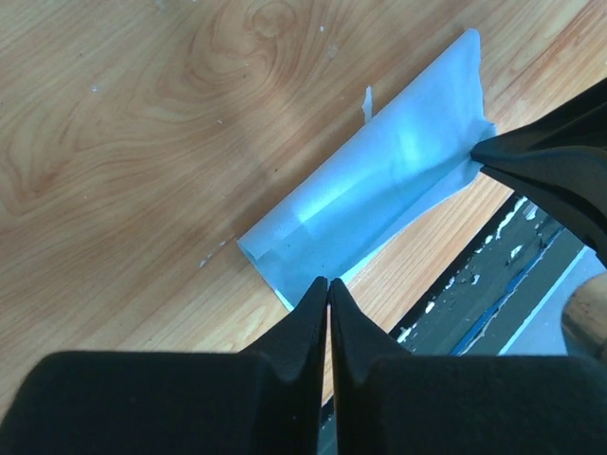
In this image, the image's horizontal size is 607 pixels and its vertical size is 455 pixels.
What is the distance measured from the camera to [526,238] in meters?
0.279

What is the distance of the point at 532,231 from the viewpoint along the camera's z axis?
28.1 centimetres

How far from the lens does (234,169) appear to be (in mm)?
142

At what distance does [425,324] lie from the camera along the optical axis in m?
0.248

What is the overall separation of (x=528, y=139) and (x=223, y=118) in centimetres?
12.3

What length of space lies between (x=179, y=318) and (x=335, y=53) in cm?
11.1

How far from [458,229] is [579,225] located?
0.306 ft

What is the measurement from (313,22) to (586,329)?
4.86 inches

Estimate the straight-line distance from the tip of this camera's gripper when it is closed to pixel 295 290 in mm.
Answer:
28

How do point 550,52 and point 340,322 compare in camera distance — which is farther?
point 550,52

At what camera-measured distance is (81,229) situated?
0.123m

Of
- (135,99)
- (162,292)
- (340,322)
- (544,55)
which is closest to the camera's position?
(340,322)

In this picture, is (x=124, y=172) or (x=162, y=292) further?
(x=162, y=292)

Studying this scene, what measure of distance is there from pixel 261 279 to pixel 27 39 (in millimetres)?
104

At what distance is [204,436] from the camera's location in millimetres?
30

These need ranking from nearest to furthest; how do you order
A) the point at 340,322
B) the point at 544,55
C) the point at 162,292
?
the point at 340,322 < the point at 162,292 < the point at 544,55

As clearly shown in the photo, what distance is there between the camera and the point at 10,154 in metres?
0.107

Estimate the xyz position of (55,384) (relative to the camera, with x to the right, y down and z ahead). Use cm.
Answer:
(-2.0, 1.2, 3.3)

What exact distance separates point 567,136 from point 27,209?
18.1 cm

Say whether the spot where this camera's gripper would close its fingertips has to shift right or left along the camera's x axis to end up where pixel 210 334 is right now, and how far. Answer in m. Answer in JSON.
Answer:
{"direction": "left", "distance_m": 0.044}

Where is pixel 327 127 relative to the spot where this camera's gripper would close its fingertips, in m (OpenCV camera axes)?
(0.001, -0.058, 0.007)

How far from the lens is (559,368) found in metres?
0.032

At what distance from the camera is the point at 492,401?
3.0 centimetres

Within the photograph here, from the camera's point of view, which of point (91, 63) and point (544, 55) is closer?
point (91, 63)

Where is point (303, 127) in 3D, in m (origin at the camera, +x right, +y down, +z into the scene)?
(0.000, -0.036, 0.150)

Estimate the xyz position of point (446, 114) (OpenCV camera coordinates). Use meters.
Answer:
(0.064, -0.051, 0.181)

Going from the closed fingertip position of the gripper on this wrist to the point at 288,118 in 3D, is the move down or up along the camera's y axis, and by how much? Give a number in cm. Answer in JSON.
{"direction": "up", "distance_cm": 5.8}
